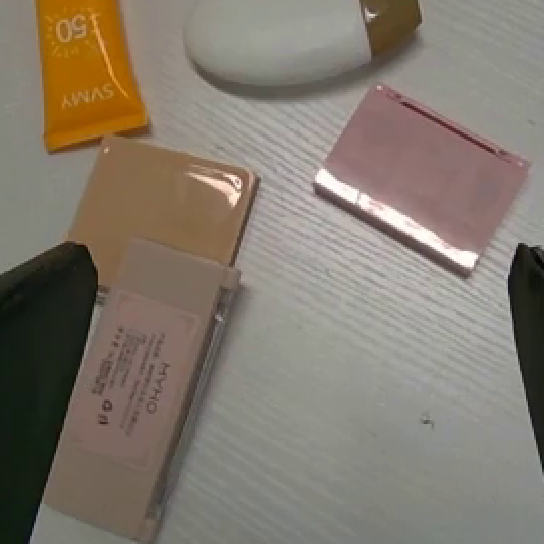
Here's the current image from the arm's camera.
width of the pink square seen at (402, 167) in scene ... 5 cm
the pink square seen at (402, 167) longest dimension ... 7 cm
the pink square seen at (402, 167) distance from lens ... 32 cm
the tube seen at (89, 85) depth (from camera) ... 33 cm
